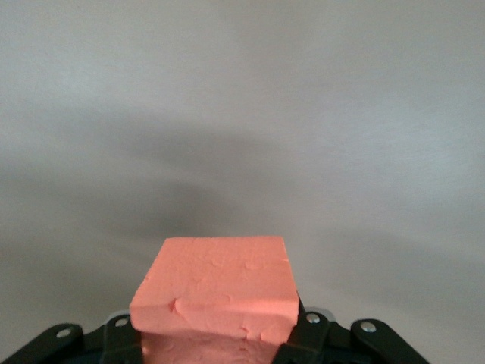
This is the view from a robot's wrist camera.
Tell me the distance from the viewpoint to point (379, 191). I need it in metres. About 0.303 metres
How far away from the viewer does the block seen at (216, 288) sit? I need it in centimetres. About 10.6 centimetres
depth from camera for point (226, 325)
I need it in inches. About 4.0 inches
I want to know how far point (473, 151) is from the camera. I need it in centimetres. About 28.6 centimetres
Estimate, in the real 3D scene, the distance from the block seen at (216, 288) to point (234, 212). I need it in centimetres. About 22.1 centimetres
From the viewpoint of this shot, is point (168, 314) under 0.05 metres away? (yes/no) No
